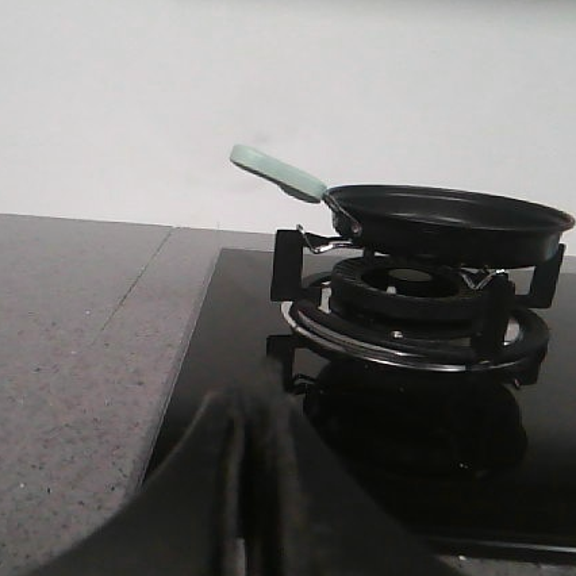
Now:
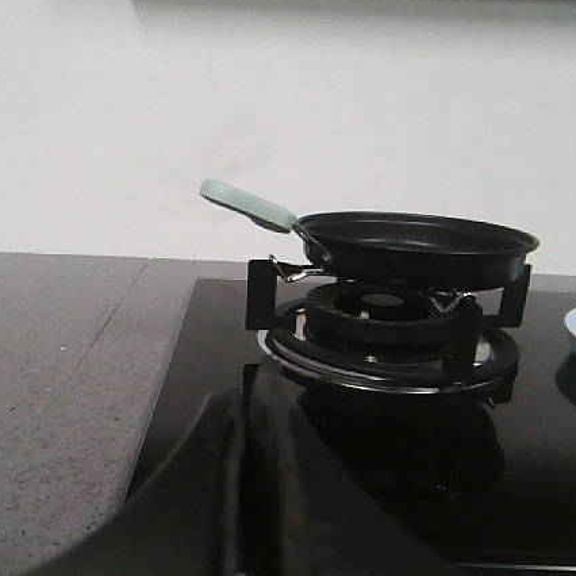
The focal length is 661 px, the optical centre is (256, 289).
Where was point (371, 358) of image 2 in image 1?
[396, 334]
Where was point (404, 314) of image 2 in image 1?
[433, 290]
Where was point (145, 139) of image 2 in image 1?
[173, 105]
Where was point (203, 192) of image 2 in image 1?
[233, 158]
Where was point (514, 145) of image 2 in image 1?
[551, 122]
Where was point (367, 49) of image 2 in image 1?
[403, 17]
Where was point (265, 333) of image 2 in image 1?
[290, 304]
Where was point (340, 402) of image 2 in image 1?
[363, 376]
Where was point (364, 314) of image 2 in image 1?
[391, 289]
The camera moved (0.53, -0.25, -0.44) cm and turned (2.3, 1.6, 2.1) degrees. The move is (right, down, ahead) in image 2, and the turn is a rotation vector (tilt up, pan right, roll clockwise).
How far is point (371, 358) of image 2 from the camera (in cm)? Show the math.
Same point in image 1: (396, 334)
Lens distortion: small
Without the rotation = (396, 334) rotated by (-2.3, -1.6, -2.1) degrees = (379, 356)
Parallax in x = 379 - 371 = 8 px, too small to triangulate
Depth: about 42.3 cm
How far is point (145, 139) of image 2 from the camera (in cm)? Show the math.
Same point in image 1: (173, 105)
Lens distortion: small
Without the rotation = (173, 105) rotated by (-2.3, -1.6, -2.1) degrees = (149, 136)
Parallax in x = 149 - 145 = 4 px, too small to triangulate
Depth: about 71.7 cm
